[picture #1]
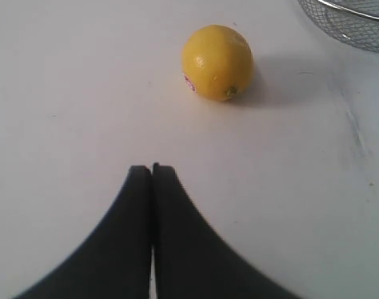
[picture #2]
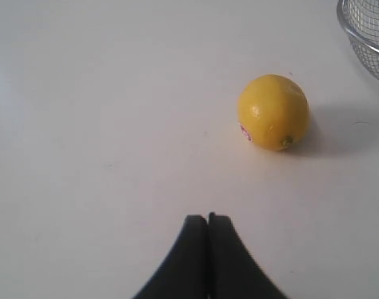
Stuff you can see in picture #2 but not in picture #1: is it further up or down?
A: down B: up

B

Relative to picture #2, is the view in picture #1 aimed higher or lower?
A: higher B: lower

B

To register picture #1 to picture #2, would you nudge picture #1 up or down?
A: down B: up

A

